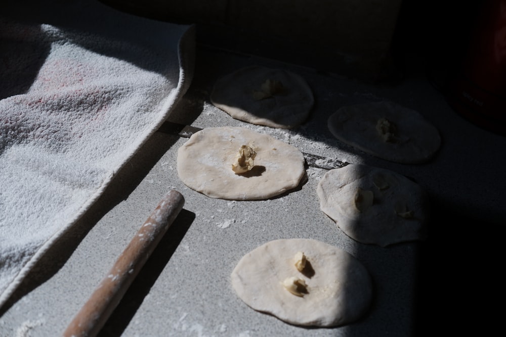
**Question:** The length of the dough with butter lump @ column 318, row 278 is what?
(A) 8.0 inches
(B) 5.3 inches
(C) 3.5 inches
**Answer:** B

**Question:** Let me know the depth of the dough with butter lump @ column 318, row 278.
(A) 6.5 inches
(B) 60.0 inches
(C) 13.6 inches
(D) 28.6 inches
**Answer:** D

